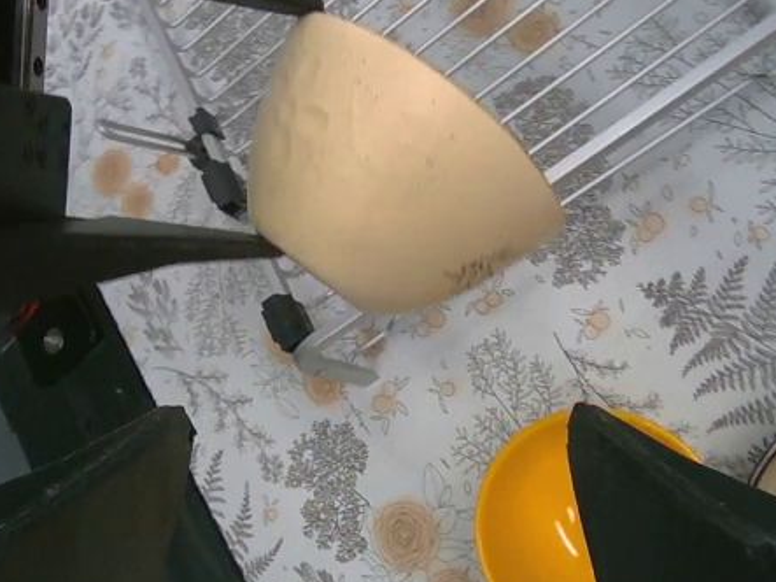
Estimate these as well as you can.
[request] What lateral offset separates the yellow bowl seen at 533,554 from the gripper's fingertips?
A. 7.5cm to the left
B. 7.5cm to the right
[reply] B. 7.5cm to the right
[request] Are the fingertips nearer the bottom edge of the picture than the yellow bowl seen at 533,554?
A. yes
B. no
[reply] B. no
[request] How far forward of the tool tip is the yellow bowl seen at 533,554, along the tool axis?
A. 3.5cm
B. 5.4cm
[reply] B. 5.4cm
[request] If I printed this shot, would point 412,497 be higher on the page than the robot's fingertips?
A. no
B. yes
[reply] A. no
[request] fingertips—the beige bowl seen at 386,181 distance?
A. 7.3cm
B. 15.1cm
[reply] A. 7.3cm
